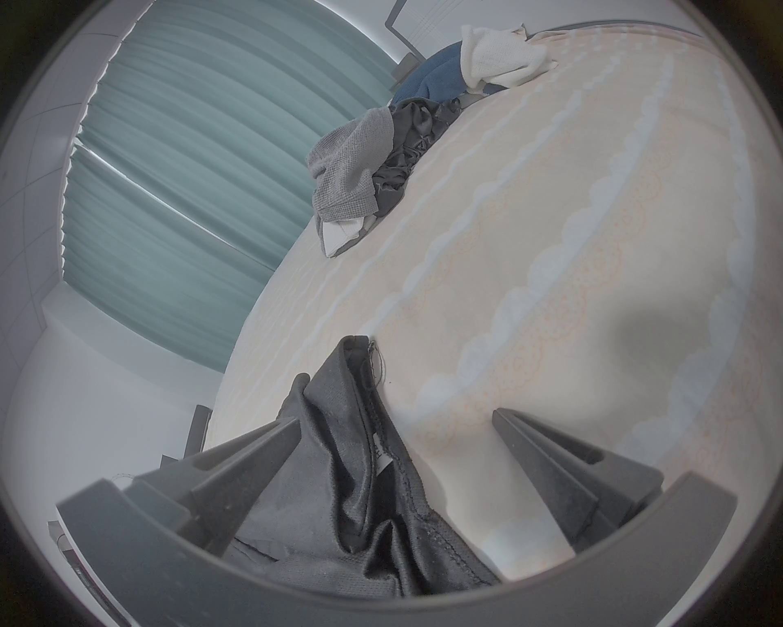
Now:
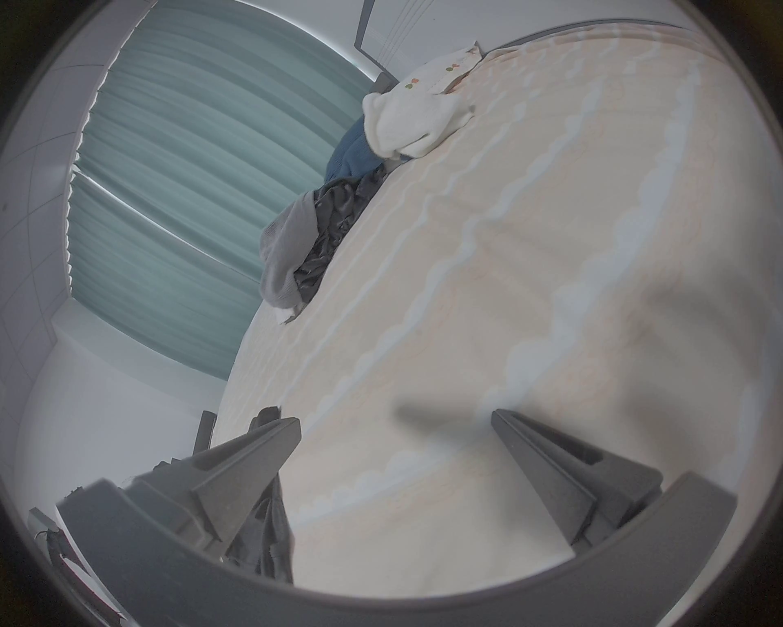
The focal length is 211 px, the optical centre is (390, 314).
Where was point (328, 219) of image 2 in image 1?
[405, 135]
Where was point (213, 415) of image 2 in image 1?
[207, 410]
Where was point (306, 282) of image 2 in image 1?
[388, 185]
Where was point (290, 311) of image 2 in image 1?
[357, 225]
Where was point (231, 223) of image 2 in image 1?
[238, 199]
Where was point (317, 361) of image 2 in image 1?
[476, 226]
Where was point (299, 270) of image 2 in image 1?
[375, 174]
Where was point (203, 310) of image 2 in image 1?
[201, 294]
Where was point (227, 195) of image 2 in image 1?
[236, 169]
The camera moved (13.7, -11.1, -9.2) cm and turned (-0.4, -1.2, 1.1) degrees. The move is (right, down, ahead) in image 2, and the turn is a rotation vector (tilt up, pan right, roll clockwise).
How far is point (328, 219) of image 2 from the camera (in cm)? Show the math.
In image 1: (405, 135)
Lens distortion: too large to triangulate
Depth by eye ≈ 35.8 cm
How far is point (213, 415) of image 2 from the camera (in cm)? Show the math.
In image 1: (207, 410)
Lens distortion: too large to triangulate
Depth by eye ≈ 184.2 cm
